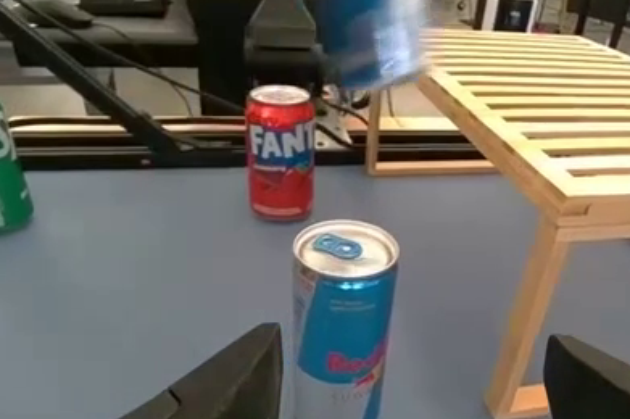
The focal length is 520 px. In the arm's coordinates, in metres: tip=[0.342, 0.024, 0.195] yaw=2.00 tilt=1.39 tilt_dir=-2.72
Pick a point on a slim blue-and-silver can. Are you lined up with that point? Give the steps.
Slim blue-and-silver can: at (342, 337)
Where the gripper would land if lowered vertically: below the image
Error right in the image ≈ -0.022 m
Error up in the image ≈ 0.118 m
Image right, in the arm's axes = (cos(yaw), sin(yaw)) = (cos(2.00), sin(2.00)) = (-0.416, 0.909)
Image up, in the arm's axes = (-sin(yaw), cos(yaw)) = (-0.909, -0.416)
Move = error right × image right + error up × image up = -0.022 × (-0.416, 0.909) + 0.118 × (-0.909, -0.416) = (-0.098, -0.069) m
Goal = tip + move = (0.342, 0.024) + (-0.098, -0.069) = (0.244, -0.045) m
Length of the move = √((-0.098)² + (-0.069)²) = 0.120 m
Lined up (within 0.02 m)? 0.120 ≥ 0.02, so no
